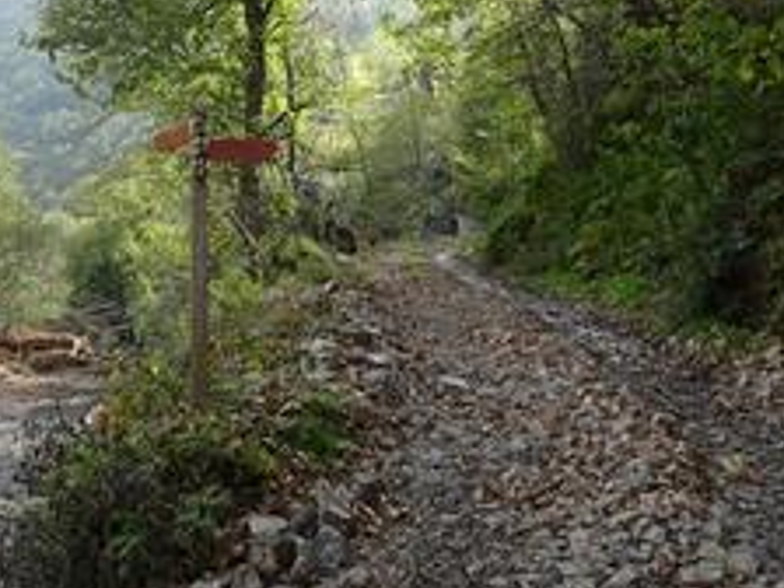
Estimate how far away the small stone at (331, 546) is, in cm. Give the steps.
Edges: (328, 525), (328, 574)
Physical size ≈ 29.0 cm
Size in the image = 574 − 525 = 49 px
Focal length ≈ 1100 px
Distance = focal length × physical size ÷ size in the image = 1100 × 29.0 ÷ 49 = 651.0 cm
